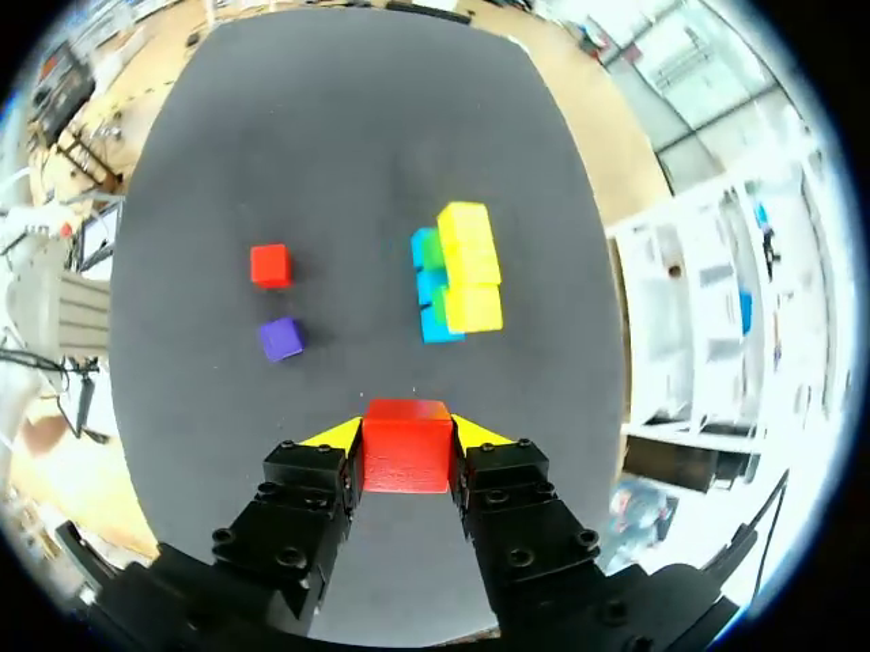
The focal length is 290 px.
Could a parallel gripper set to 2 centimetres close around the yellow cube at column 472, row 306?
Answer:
no
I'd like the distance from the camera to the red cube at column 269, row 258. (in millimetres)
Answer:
approx. 213 millimetres
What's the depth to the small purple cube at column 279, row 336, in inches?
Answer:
approx. 8.2 inches
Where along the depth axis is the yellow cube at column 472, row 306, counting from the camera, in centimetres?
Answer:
approx. 19.4 centimetres
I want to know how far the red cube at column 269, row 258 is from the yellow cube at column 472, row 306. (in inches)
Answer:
approx. 6.5 inches
